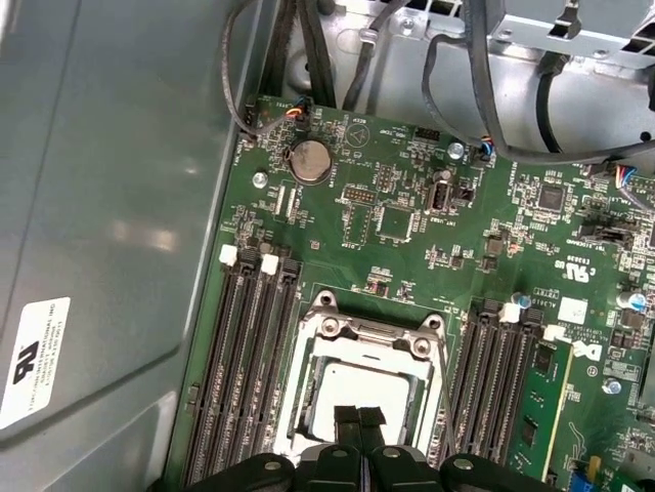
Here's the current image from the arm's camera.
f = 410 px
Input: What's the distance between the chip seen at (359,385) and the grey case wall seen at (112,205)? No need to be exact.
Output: 14 cm
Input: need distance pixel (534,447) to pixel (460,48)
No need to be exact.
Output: 20 cm
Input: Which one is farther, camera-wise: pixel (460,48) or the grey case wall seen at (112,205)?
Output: Pixel (460,48)
